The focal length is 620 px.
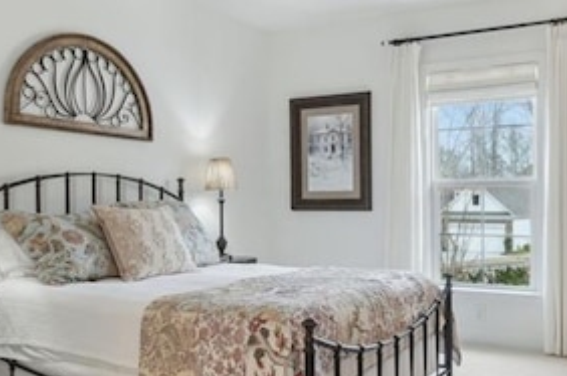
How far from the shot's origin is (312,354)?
243 cm

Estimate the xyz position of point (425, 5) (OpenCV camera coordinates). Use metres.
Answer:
(1.20, -1.54, 5.13)

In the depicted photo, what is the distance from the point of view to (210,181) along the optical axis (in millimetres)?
5107

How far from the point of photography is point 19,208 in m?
4.03

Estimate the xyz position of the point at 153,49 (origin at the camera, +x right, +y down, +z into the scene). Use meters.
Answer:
(-0.97, -1.07, 4.95)

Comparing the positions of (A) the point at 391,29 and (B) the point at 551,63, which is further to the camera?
(A) the point at 391,29

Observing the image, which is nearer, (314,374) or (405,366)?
(314,374)

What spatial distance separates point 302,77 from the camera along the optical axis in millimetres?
5944

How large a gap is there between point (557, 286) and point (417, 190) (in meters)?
1.37

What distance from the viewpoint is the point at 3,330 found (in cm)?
346

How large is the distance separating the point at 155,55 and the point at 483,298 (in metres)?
3.24

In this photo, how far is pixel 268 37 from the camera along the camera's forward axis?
6.12 m

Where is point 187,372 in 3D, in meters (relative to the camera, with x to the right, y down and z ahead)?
(-0.39, 0.78, 2.71)

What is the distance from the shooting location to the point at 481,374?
410cm

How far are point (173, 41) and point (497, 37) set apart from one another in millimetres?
2597

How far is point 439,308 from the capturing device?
3.68 metres

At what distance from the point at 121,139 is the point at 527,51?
124 inches

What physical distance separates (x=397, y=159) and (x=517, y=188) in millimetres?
1028

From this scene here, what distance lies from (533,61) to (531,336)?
2167 mm

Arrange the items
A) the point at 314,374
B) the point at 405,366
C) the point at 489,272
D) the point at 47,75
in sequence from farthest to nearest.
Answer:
1. the point at 489,272
2. the point at 47,75
3. the point at 405,366
4. the point at 314,374

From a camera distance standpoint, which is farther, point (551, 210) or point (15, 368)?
point (551, 210)

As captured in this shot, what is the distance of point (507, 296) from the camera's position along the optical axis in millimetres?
4831

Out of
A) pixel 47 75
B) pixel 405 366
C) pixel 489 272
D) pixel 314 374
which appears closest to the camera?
pixel 314 374
